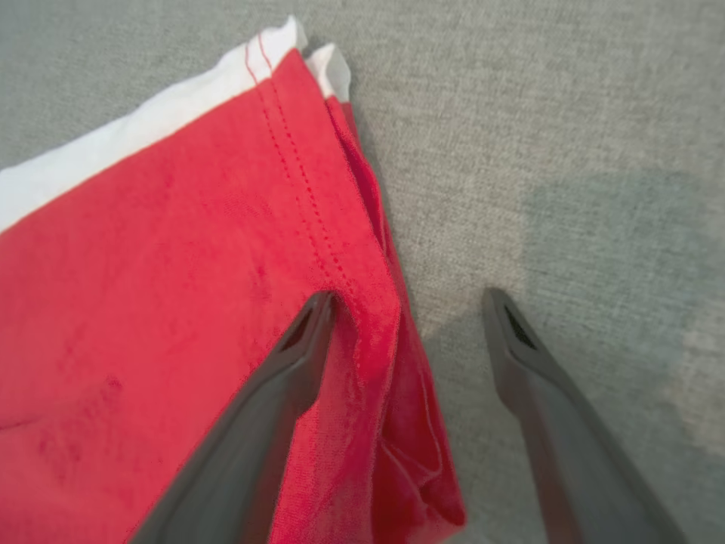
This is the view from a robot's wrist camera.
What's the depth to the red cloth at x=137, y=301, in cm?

13.5 cm

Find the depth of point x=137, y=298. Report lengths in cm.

13.5 cm

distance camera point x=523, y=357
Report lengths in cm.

7.6 cm

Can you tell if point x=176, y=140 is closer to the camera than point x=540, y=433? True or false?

false

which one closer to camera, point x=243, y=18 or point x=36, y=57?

point x=243, y=18

